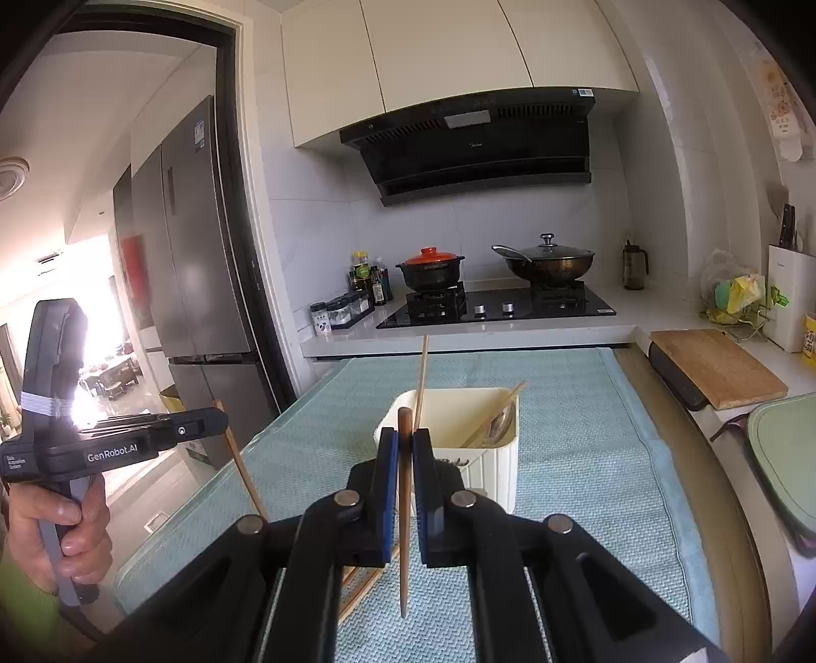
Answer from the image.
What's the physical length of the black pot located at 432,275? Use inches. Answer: 7.8
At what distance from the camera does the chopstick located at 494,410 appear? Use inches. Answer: 15.5
